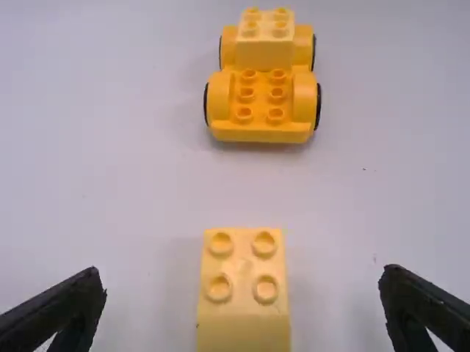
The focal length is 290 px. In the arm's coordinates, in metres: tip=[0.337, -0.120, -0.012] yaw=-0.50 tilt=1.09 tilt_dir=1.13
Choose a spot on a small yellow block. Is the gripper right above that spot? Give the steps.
Small yellow block: at (242, 323)
Spot straight below the gripper: (244, 287)
Offset right in the image: about 0.000 m
Offset up in the image: about -0.012 m
Image right, in the arm's axes = (cos(yaw), sin(yaw)) = (cos(-0.50), sin(-0.50)) = (0.878, -0.479)
Image up, in the arm's axes = (-sin(yaw), cos(yaw)) = (0.479, 0.878)
Move = offset right * image right + offset up * image up = 0.000 * (0.878, -0.479) + (-0.012) * (0.479, 0.878) = (-0.006, -0.011) m
New position = tip + move = (0.337, -0.120) + (-0.006, -0.011) = (0.331, -0.131) m
Distance to move = sqrt((-0.006)^2 + (-0.011)^2) = 0.013 m
Lined up (within 0.02 m)? 0.013 < 0.02, so yes
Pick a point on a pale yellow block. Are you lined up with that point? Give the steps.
Pale yellow block: at (264, 44)
Spot straight below the gripper: (244, 287)
Offset right in the image: about 0.016 m
Offset up in the image: about 0.124 m
Image right, in the arm's axes = (cos(yaw), sin(yaw)) = (cos(-0.50), sin(-0.50)) = (0.878, -0.479)
Image up, in the arm's axes = (-sin(yaw), cos(yaw)) = (0.479, 0.878)
Move = offset right * image right + offset up * image up = 0.016 * (0.878, -0.479) + 0.124 * (0.479, 0.878) = (0.073, 0.101) m
New position = tip + move = (0.337, -0.120) + (0.073, 0.101) = (0.410, -0.019) m
Distance to move = sqrt(0.073^2 + 0.101^2) = 0.125 m
Lined up (within 0.02 m)? 0.125 >= 0.02, so no
